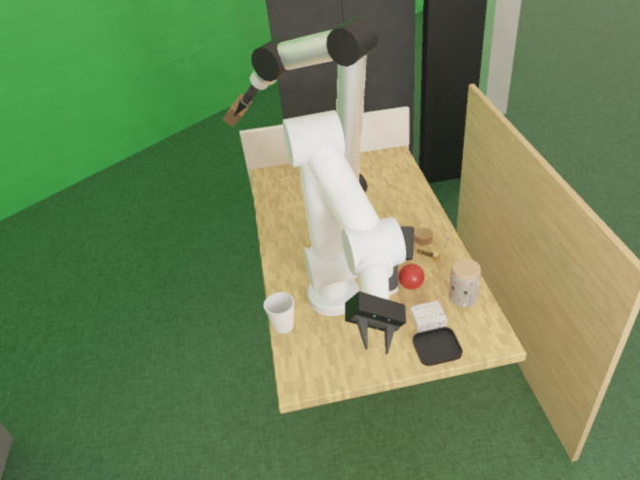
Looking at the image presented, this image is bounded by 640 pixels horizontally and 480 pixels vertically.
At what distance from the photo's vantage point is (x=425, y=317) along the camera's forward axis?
4.508 feet

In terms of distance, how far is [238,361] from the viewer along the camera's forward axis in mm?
2145

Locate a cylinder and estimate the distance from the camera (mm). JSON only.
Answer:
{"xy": [423, 236], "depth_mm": 1627}

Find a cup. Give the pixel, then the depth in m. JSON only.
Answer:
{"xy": [279, 306], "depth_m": 1.437}

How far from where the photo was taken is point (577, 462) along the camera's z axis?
1.69m

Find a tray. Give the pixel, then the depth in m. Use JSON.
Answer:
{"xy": [437, 346], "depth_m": 1.334}

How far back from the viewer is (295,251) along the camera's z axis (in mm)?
1669

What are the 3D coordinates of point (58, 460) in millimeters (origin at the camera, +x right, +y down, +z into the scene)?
(-880, 745, 1901)

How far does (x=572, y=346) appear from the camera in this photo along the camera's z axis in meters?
1.55

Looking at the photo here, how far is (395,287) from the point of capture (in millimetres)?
1480

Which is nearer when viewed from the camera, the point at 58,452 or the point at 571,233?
the point at 571,233

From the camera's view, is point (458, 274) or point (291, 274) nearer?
point (458, 274)

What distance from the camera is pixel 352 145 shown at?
1446 mm

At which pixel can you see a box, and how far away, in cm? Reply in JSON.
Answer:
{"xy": [428, 316], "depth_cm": 137.5}

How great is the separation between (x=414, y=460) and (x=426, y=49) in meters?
1.77

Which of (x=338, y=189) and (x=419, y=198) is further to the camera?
(x=419, y=198)

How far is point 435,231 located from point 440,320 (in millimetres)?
395

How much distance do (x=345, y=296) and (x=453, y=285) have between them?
288 millimetres

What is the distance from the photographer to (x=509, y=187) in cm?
180.5

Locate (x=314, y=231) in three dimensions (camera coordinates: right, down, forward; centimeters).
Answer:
(-1.3, -2.0, 132.6)

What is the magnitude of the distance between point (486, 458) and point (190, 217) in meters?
1.89
